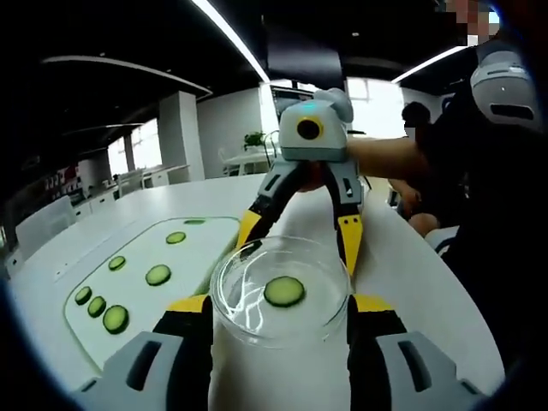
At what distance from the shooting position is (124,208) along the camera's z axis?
1.627 ft

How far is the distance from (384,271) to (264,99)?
16.038ft

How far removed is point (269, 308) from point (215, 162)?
5.13 metres

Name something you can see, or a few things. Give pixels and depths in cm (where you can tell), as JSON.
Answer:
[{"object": "mat", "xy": [86, 334]}, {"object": "cucumber slice", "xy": [284, 291], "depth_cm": 13.5}, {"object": "petri dish", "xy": [248, 319], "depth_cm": 10.6}, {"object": "white desk", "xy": [411, 265], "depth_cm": 14.3}]

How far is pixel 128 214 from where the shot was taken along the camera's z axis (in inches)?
16.14

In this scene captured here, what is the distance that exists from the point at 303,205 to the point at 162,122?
15.548ft

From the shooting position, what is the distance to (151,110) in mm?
3569

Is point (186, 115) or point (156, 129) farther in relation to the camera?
point (156, 129)

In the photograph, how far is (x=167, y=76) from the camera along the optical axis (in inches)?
86.86

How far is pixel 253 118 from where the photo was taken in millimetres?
4257

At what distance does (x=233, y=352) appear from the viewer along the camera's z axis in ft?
0.29

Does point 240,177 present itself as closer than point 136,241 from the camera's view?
No

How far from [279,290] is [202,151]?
5.29m

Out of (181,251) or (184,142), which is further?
(184,142)

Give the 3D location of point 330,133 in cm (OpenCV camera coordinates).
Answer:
(5.2, -7.8, 17.0)

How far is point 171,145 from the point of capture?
11.696ft

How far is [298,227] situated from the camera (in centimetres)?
25.8

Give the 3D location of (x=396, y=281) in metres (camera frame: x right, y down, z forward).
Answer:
(0.105, 0.065, 0.131)
